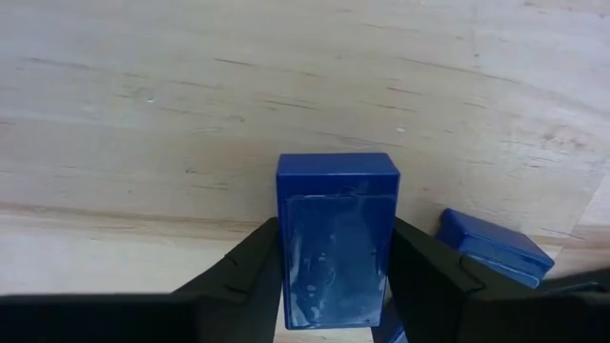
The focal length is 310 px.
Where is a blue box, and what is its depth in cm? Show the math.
Pixel: (337, 187)
Edges: (282, 242), (390, 240)
Size in the image = √((390 - 282)² + (242 - 240)²) = 108 px
True size ≈ 3.0 cm
Distance from the camera = focal length × true size / size in the image = 310 × 3.0 / 108 = 8.6 cm
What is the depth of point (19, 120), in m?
0.09
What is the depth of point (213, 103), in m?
0.09
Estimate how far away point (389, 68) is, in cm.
8.3
